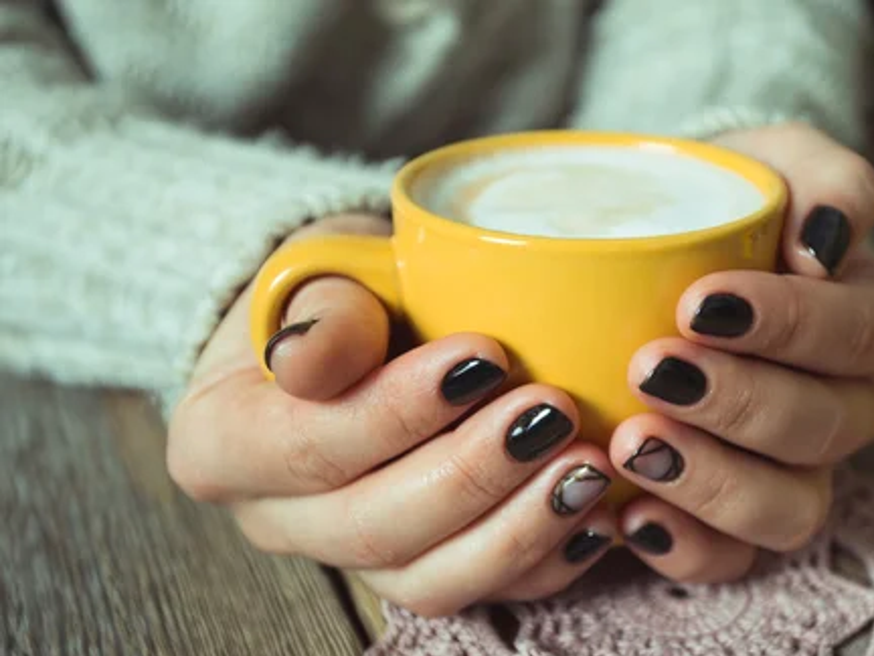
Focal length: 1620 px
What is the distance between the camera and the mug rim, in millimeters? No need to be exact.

428 mm.

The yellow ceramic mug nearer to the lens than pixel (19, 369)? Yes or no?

Yes.

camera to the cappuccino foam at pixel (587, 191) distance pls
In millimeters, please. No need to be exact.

405 mm.

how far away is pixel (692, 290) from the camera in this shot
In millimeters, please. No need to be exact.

369 mm.

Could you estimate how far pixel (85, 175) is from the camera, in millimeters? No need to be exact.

468 mm.

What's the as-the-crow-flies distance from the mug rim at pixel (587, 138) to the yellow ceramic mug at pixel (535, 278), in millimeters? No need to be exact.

80 mm.

